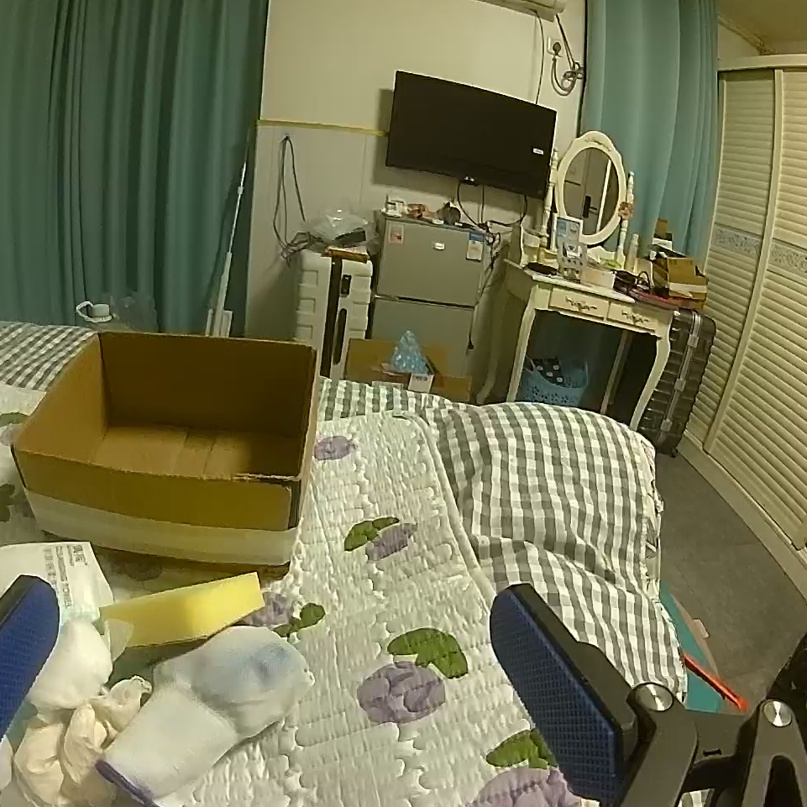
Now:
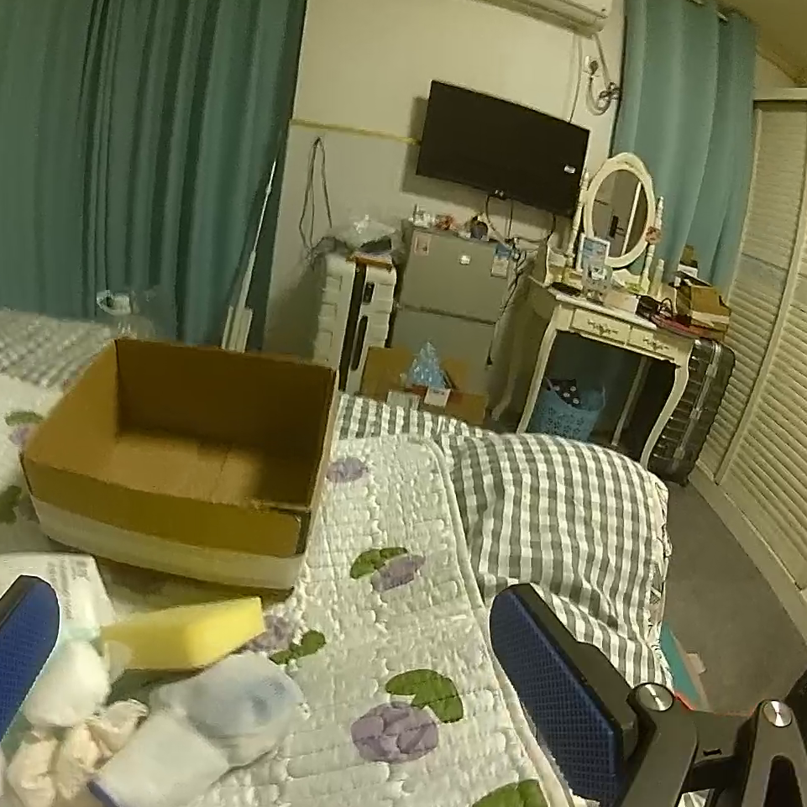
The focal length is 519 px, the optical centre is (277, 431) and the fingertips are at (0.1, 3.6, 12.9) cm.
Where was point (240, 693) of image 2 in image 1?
[243, 660]
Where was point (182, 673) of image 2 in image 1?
[184, 646]
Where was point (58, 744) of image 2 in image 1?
[64, 727]
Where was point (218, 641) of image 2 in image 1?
[218, 613]
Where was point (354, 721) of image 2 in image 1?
[360, 685]
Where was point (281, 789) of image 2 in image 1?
[292, 759]
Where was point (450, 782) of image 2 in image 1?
[461, 735]
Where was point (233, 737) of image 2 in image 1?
[240, 705]
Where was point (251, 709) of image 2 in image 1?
[255, 676]
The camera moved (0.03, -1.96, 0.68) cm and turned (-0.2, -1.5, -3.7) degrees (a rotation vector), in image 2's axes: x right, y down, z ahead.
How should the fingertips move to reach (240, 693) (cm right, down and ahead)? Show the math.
Same point in image 1: (243, 660)
Lens distortion: too large to triangulate
Estimated depth ≈ 24.9 cm
Right of the camera ≈ -1.9 cm
Down from the camera ≈ 13.8 cm
Offset = (right, down, depth) - fingertips = (-1.9, 13.8, 24.9) - (0.1, 3.6, 12.9) = (-2.0, 10.2, 12.0) cm
If I closed now, would that point be between the fingertips? no
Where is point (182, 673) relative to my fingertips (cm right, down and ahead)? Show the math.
Same point in image 1: (184, 646)
Lens distortion: too large to triangulate
Estimated depth ≈ 27.0 cm
Right of the camera ≈ -5.4 cm
Down from the camera ≈ 13.9 cm
Offset = (right, down, depth) - fingertips = (-5.4, 13.9, 27.0) - (0.1, 3.6, 12.9) = (-5.5, 10.3, 14.1) cm
If I closed now, would that point be between the fingertips? no
